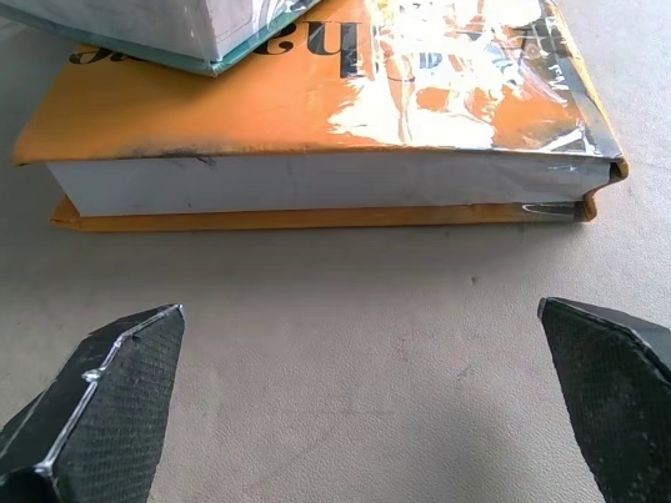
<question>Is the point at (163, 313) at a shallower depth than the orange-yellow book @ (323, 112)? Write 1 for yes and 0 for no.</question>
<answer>1</answer>
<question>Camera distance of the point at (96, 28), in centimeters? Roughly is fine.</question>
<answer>15 centimeters.</answer>
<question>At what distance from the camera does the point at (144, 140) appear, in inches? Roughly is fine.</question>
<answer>5 inches.</answer>
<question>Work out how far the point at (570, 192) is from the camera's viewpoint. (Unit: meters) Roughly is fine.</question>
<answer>0.14 meters.</answer>
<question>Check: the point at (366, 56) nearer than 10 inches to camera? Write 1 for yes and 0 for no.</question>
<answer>1</answer>
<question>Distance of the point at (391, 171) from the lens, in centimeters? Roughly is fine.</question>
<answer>13 centimeters.</answer>
